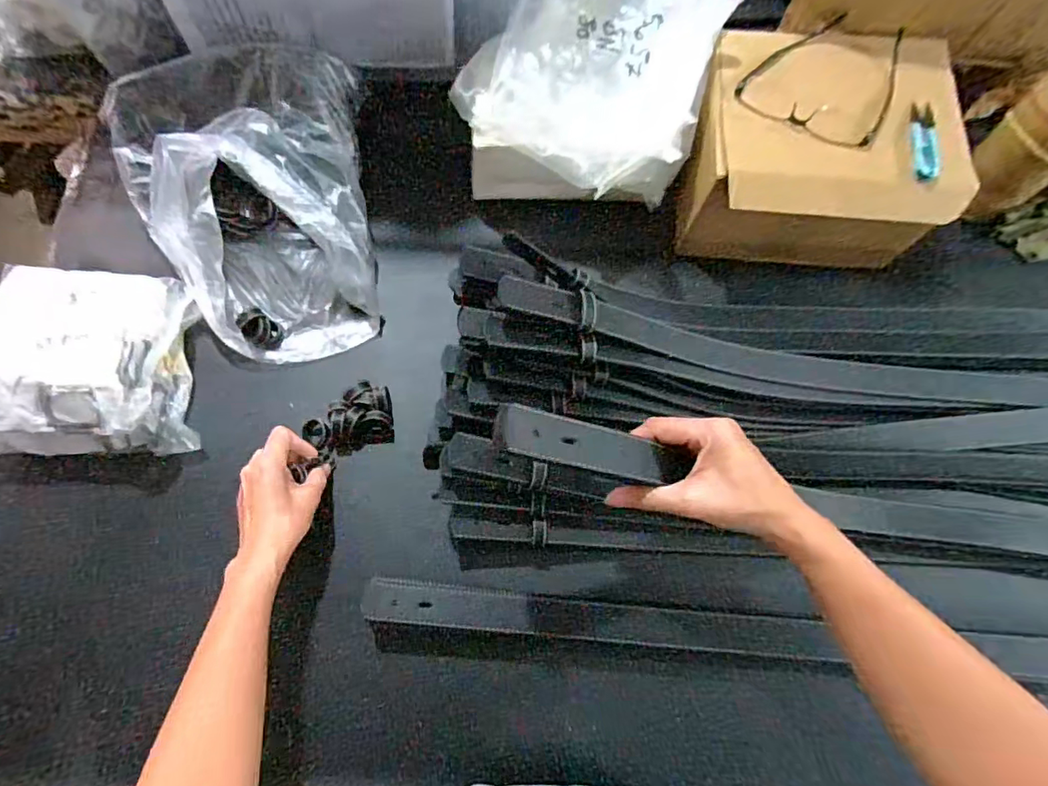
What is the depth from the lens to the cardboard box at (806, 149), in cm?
53.3
